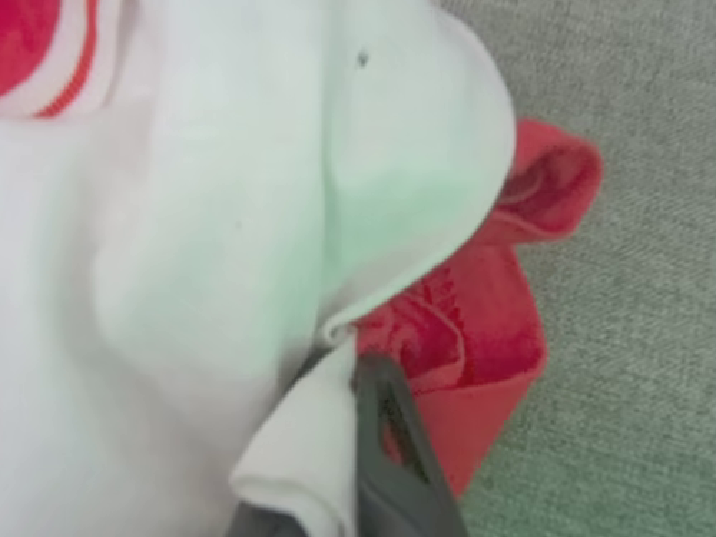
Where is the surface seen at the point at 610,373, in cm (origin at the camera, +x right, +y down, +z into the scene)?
(4.1, 1.7, 11.7)

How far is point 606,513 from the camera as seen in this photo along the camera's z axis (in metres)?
0.110

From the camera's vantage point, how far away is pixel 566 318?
11.9cm

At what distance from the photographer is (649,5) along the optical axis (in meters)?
0.143

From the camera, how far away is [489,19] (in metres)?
0.140

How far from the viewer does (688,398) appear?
0.116m

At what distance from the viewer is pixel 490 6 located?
14.2 centimetres

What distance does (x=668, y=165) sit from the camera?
5.09 inches

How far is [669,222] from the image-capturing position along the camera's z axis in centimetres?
12.5

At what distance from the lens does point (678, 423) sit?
0.376 ft
